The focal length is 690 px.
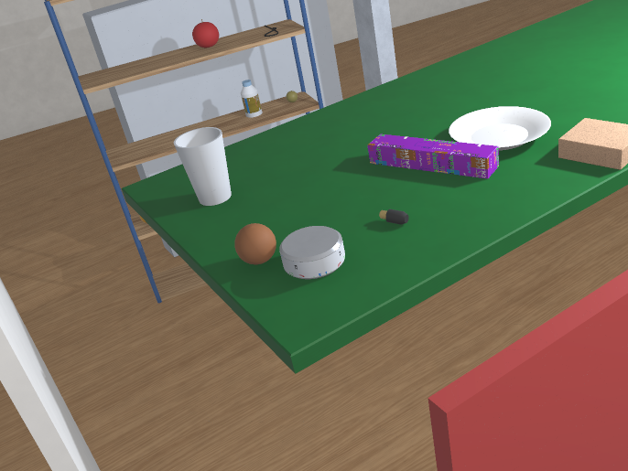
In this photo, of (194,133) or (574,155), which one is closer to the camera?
(574,155)

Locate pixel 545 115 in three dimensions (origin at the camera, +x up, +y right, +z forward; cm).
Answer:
(20.2, 38.9, 115.2)

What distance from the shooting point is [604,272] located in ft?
6.934

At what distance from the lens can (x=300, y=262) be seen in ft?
2.911

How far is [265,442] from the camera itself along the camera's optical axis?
1.782 m

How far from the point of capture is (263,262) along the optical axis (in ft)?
3.087

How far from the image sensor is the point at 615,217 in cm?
236.1

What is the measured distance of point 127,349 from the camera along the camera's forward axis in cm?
222.5

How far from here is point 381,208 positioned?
3.377 ft

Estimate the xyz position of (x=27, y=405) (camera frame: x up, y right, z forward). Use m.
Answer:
(-0.152, -0.256, 0.621)

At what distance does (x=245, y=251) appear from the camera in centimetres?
92.6

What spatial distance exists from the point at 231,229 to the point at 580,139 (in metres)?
0.547

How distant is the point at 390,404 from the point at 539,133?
0.945m

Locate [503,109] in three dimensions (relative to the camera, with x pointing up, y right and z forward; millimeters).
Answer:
(223, 335, 1210)

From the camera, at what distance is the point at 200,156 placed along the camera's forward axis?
3.546 feet

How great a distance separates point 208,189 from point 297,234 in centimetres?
24.3

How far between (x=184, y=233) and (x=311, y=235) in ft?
0.798

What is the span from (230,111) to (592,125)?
170.1 cm

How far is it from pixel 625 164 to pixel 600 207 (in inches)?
60.39
